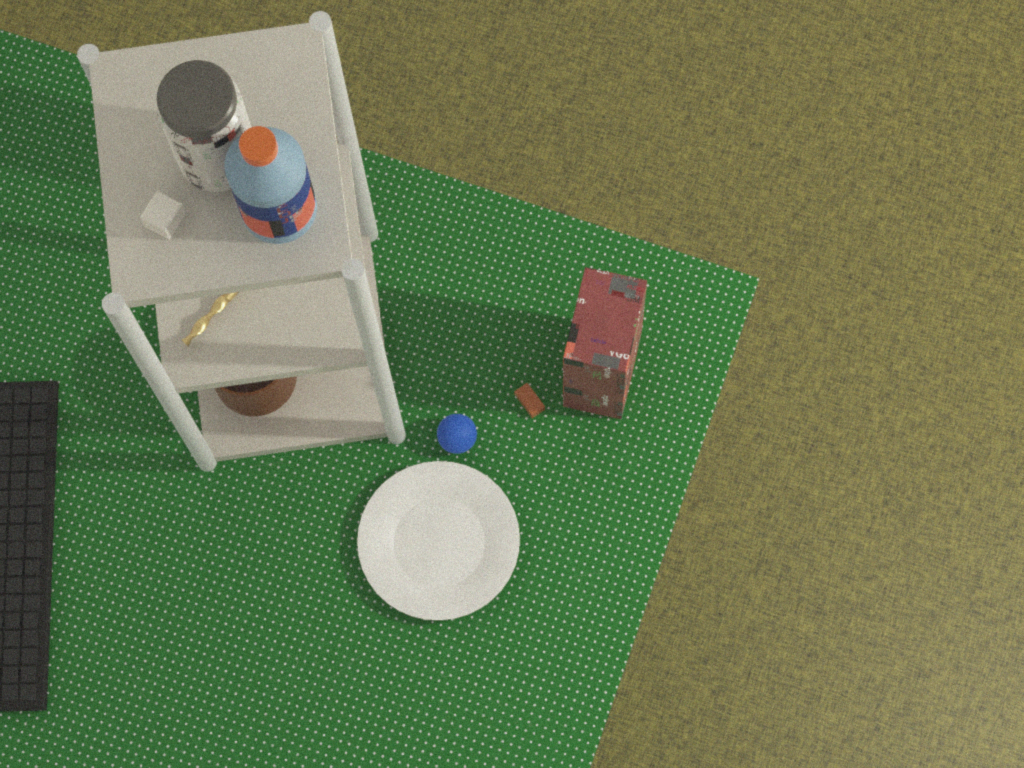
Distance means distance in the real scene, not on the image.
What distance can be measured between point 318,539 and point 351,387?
0.17m

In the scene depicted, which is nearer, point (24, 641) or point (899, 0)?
point (24, 641)

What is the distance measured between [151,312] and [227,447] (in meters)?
0.18

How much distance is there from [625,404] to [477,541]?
22.1cm

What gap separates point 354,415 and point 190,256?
1.763ft

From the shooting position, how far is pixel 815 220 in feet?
11.23

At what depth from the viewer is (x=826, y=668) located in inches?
127.34

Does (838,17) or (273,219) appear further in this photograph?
(838,17)

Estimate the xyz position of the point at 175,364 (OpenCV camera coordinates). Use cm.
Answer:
(-32.5, -1.9, 223.0)

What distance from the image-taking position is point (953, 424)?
10.927 feet

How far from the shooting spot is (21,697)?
7.898ft

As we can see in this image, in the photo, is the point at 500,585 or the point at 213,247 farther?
the point at 500,585

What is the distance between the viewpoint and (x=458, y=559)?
2.45 metres

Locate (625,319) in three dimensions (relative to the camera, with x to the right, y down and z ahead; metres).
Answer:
(0.115, -0.065, 2.341)

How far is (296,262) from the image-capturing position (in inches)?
77.81

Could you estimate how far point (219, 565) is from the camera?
2460mm

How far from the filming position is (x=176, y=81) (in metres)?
1.88

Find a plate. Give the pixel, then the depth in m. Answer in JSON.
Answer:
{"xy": [438, 540], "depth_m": 2.459}
